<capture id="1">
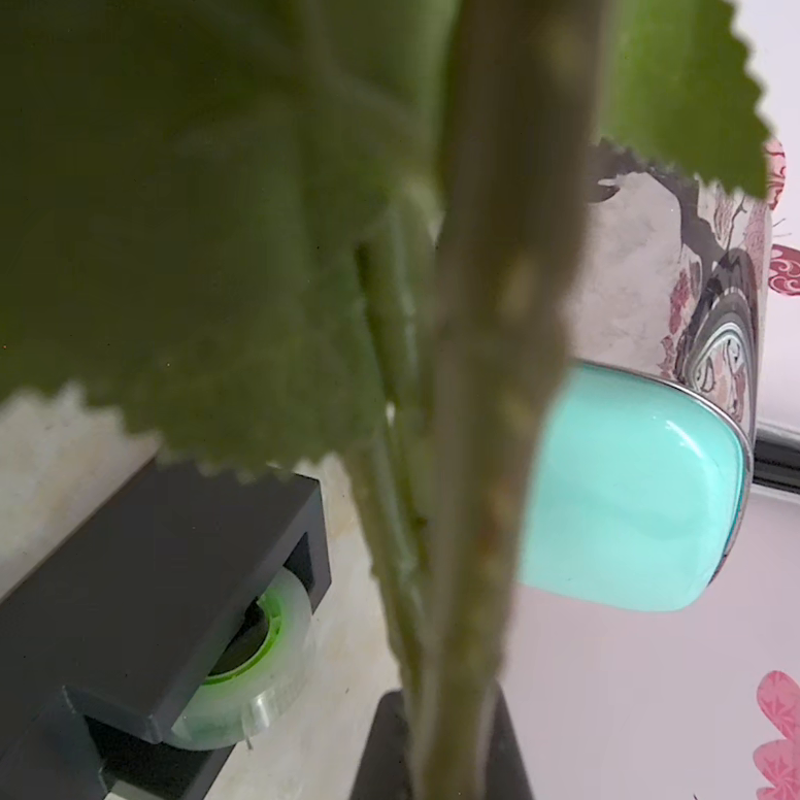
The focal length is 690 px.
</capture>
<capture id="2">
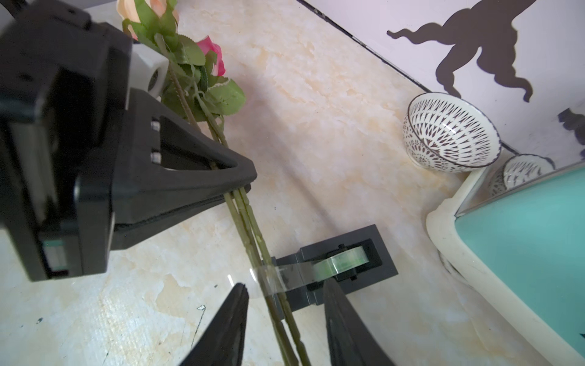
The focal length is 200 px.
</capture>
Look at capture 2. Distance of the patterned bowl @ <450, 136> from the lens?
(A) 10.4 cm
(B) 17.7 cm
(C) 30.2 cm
(C) 30.2 cm
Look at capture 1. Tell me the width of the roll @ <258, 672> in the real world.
2.2 cm
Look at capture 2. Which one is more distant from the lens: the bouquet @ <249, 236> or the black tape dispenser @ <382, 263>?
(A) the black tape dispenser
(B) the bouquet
(A) the black tape dispenser
